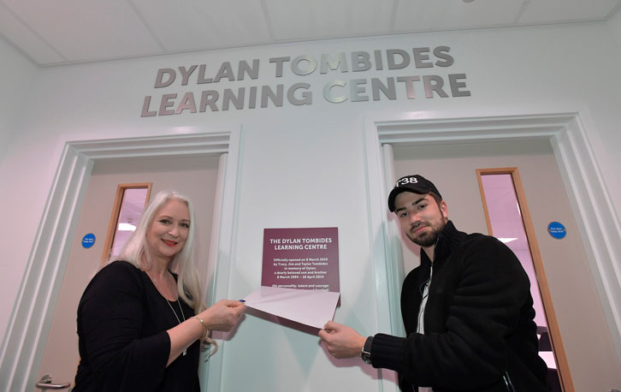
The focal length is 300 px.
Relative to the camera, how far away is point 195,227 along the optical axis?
161 cm

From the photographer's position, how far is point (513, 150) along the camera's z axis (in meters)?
1.83

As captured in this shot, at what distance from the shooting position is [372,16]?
74.4 inches

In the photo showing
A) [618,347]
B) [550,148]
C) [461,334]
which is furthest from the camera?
[550,148]

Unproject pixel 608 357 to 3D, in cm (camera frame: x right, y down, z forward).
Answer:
(147, 79, 146)

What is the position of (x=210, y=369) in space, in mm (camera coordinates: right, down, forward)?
(-488, 849, 1457)

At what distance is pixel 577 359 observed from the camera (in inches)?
57.8

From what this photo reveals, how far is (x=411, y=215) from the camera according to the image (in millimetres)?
1318

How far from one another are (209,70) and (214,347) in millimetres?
1758

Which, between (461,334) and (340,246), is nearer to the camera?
(461,334)

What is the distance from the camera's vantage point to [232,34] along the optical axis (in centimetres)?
201

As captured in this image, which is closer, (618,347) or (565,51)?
(618,347)

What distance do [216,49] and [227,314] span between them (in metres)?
1.81

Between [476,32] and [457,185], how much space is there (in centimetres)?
109

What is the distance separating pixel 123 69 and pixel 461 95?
2.32 metres

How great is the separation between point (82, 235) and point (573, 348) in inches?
112

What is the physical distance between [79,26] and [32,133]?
2.63ft

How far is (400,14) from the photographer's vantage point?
1875 millimetres

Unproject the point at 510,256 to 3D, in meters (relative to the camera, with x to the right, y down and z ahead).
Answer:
(0.67, 0.20, 1.00)

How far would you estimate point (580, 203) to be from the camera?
1.68 metres

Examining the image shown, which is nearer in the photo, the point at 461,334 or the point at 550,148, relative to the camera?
the point at 461,334

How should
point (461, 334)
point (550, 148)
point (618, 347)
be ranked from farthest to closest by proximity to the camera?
point (550, 148), point (618, 347), point (461, 334)

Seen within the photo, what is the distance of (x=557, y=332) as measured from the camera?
1509 mm
